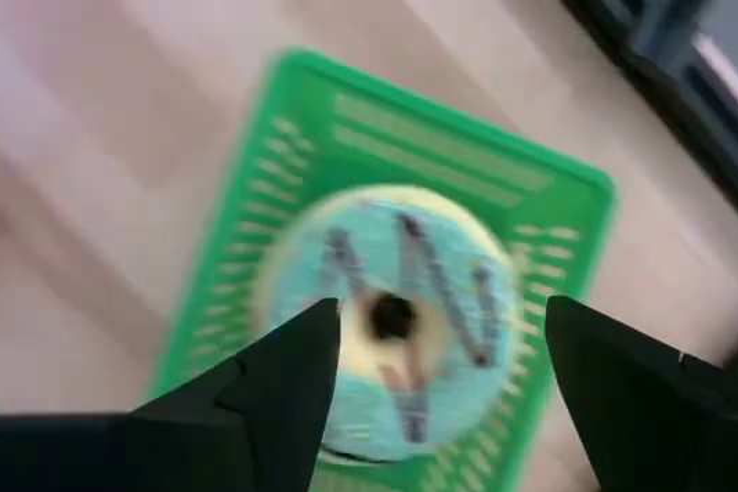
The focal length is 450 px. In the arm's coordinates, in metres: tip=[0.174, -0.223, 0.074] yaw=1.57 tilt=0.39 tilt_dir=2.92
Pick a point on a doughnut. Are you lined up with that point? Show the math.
Doughnut: pixel (387, 249)
Spot straight below the gripper: (439, 310)
Gap right in the image: about -0.015 m
Gap up in the image: about 0.018 m
Image right, in the arm's axes = (cos(yaw), sin(yaw)) = (cos(1.57), sin(1.57)) = (0.001, 1.000)
Image up, in the arm's axes = (-sin(yaw), cos(yaw)) = (-1.000, 0.001)
Move = gap right * image right + gap up * image up = -0.015 * (0.001, 1.000) + 0.018 * (-1.000, 0.001) = (-0.018, -0.015) m
New position = tip + move = (0.174, -0.223) + (-0.018, -0.015) = (0.156, -0.238) m
Length of the move = sqrt((-0.018)^2 + (-0.015)^2) = 0.023 m
Lined up (within 0.02 m)? 0.023 >= 0.02, so no
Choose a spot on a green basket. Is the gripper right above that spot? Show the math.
Green basket: pixel (344, 131)
Spot straight below the gripper: (439, 310)
Gap right in the image: about -0.028 m
Gap up in the image: about 0.053 m
Image right, in the arm's axes = (cos(yaw), sin(yaw)) = (cos(1.57), sin(1.57)) = (0.001, 1.000)
Image up, in the arm's axes = (-sin(yaw), cos(yaw)) = (-1.000, 0.001)
Move = gap right * image right + gap up * image up = -0.028 * (0.001, 1.000) + 0.053 * (-1.000, 0.001) = (-0.053, -0.028) m
New position = tip + move = (0.174, -0.223) + (-0.053, -0.028) = (0.121, -0.251) m
Length of the move = sqrt((-0.053)^2 + (-0.028)^2) = 0.060 m
Lined up (within 0.02 m)? 0.060 >= 0.02, so no
